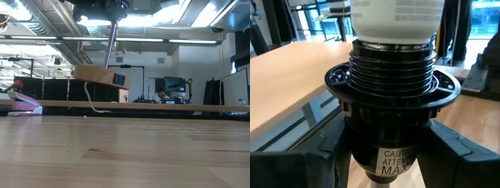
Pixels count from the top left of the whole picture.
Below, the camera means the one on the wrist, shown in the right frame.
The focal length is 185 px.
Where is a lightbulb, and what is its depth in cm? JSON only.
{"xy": [397, 8], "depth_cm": 6.4}
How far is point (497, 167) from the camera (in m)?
0.04
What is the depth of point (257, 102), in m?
0.60
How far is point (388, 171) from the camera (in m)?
0.09
